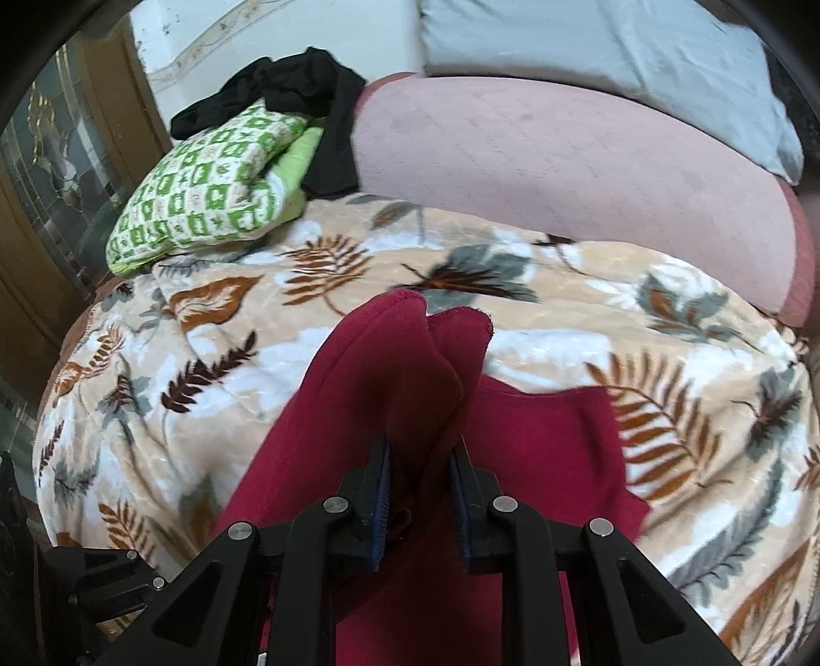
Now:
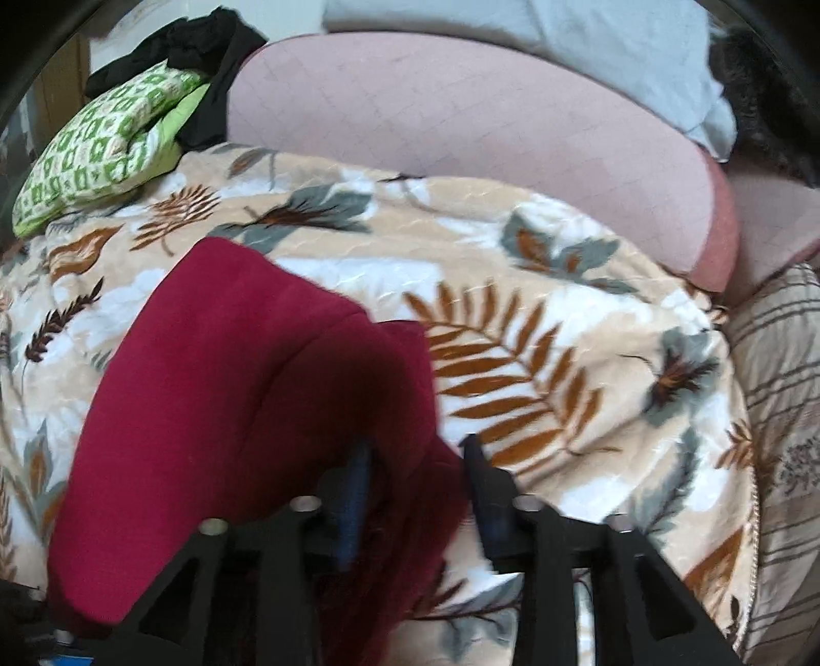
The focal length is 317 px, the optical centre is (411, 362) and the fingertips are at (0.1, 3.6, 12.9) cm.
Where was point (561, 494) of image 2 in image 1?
[694, 517]
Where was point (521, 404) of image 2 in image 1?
[668, 450]
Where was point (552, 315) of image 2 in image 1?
[687, 374]
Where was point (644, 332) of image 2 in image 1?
[748, 378]
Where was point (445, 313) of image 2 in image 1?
[615, 378]
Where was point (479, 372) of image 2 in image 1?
[639, 425]
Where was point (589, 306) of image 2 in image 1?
[711, 363]
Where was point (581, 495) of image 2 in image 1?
[706, 517]
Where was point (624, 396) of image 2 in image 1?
[734, 437]
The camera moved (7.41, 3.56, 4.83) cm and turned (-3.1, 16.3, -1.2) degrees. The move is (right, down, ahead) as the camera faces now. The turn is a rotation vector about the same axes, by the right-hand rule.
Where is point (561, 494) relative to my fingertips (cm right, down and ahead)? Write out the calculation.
In image 1: (694, 517)
Lens distortion: too large to triangulate
Depth ≈ 14.5 cm
Right of the camera ≈ 8.0 cm
Down from the camera ≈ 7.0 cm
Offset = (right, down, depth) - fingertips = (8.0, 7.0, 14.5) - (0.1, 3.6, 12.9) = (7.9, 3.4, 1.6) cm
If I closed now, would that point be between the fingertips? no
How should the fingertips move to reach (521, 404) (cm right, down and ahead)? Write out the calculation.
In image 1: (668, 450)
Lens distortion: too large to triangulate
Depth ≈ 18.4 cm
Right of the camera ≈ 6.7 cm
Down from the camera ≈ 2.6 cm
Offset = (right, down, depth) - fingertips = (6.7, 2.6, 18.4) - (0.1, 3.6, 12.9) = (6.6, -1.0, 5.5) cm
If I closed now, would that point be between the fingertips? no
